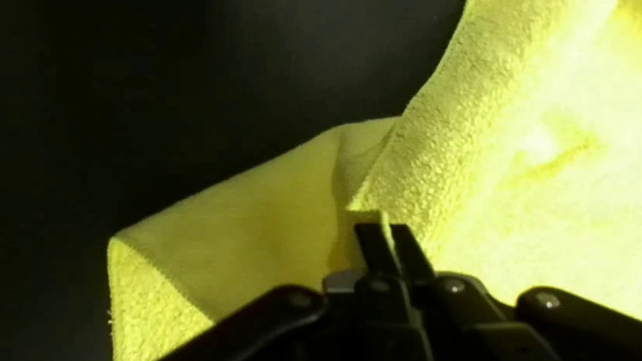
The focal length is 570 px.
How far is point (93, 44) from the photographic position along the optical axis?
10.38 inches

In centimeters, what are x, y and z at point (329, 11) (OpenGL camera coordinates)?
(0.4, 8.3, -28.1)

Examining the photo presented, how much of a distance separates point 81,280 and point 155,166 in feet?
0.216

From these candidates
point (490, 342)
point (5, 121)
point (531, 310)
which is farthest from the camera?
point (5, 121)

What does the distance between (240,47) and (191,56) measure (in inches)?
0.95

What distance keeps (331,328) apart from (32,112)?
8.13 inches

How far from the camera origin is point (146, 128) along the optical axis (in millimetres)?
269

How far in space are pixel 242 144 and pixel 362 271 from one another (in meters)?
0.148

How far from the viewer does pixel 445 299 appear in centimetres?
12.6

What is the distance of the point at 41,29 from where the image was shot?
260 mm

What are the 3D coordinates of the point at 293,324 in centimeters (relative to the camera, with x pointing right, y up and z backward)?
(-0.6, -2.9, -11.2)

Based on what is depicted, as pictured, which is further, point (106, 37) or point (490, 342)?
point (106, 37)

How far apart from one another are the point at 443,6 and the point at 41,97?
200 millimetres

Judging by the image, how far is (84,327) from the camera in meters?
0.267

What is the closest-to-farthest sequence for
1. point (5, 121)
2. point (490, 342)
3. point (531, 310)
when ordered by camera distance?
point (490, 342) < point (531, 310) < point (5, 121)

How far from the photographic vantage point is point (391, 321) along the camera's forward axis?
0.357 feet

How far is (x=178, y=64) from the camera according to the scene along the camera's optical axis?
0.271m

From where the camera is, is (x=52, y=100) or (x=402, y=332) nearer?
(x=402, y=332)

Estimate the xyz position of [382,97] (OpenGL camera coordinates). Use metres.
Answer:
(0.030, 0.042, -0.285)

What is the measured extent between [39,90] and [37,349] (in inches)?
4.87

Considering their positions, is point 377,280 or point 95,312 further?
point 95,312

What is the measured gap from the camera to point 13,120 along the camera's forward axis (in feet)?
0.850

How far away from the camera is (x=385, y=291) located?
12.7 centimetres
